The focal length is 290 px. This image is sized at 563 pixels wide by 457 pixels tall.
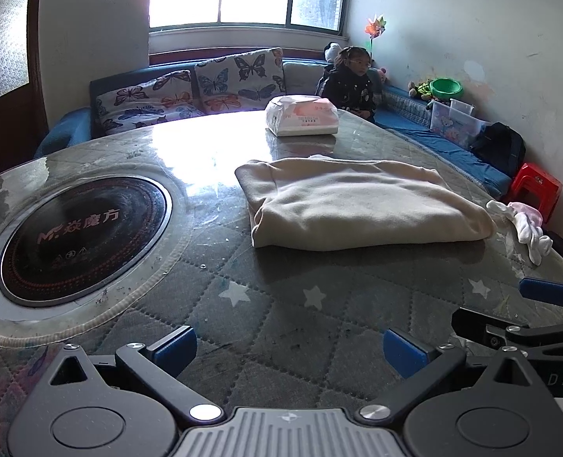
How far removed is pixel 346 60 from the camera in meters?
1.578

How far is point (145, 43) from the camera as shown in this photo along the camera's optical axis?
1.516 meters

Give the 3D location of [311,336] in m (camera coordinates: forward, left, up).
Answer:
(0.187, -0.020, -0.073)

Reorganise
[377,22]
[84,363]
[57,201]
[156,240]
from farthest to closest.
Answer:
[377,22], [57,201], [156,240], [84,363]

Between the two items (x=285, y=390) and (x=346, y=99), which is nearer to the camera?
(x=285, y=390)

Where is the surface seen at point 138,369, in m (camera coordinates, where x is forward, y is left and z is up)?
(0.073, 0.044, -0.041)

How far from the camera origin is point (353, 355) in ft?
0.578

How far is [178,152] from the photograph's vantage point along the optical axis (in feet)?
1.422

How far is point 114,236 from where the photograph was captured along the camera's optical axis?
0.266m

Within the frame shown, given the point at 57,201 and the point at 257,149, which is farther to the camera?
the point at 257,149

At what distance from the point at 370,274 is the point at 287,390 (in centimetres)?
12.5

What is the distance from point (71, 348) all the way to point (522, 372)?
15.2 centimetres

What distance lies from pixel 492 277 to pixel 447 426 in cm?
27.3

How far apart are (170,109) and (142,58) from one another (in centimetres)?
52.8

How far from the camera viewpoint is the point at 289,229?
237 millimetres

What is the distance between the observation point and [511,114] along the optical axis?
1.460 meters

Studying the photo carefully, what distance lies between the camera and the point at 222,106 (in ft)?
5.722
